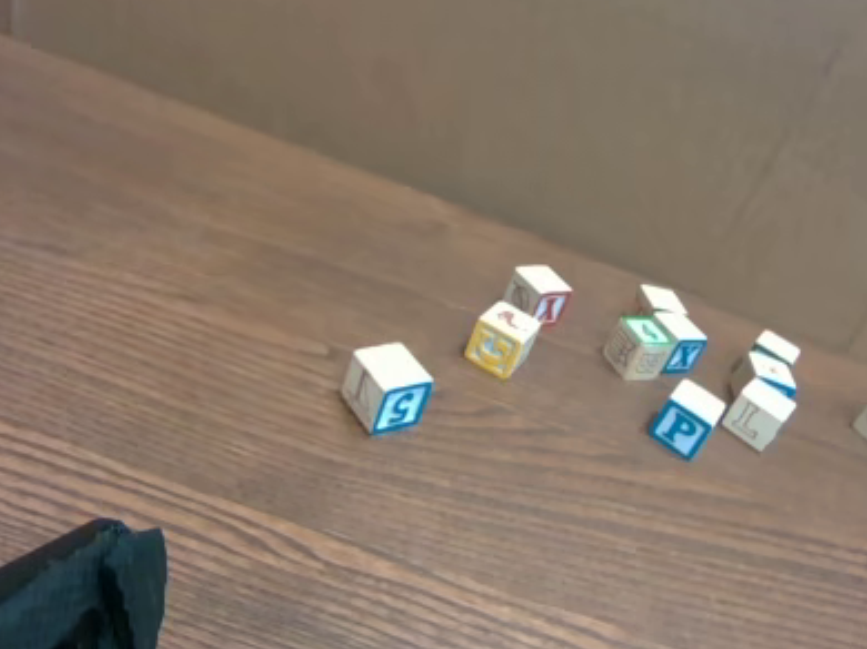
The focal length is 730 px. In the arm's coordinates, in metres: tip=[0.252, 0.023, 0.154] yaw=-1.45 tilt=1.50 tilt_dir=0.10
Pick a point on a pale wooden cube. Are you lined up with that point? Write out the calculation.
Pale wooden cube: pixel (387, 387)
Going straight down, the gripper lands: below the picture
Error right in the picture ≈ -0.004 m
Error up in the picture ≈ 0.210 m
Picture right, in the arm's axes = (cos(yaw), sin(yaw)) = (cos(-1.45), sin(-1.45)) = (0.121, -0.993)
Picture up, in the arm's axes = (-sin(yaw), cos(yaw)) = (0.993, 0.121)
Move = error right × picture right + error up × picture up = -0.004 × (0.121, -0.993) + 0.210 × (0.993, 0.121) = (0.208, 0.029) m
Target = tip + move = (0.252, 0.023) + (0.208, 0.029) = (0.460, 0.052) m
Distance to move = √(0.208² + 0.029²) = 0.210 m
Lined up (within 0.02 m)? 0.210 ≥ 0.02, so no
